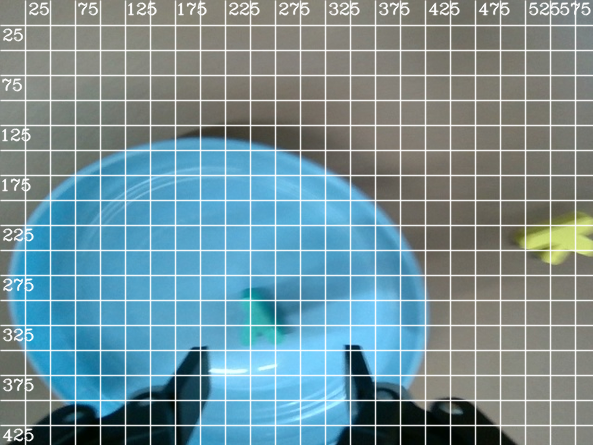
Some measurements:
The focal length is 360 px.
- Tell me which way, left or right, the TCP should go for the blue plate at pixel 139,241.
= left
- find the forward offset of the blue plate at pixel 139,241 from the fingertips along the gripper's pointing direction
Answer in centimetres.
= 1.1
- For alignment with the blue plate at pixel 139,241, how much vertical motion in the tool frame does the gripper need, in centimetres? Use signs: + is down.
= -5.4
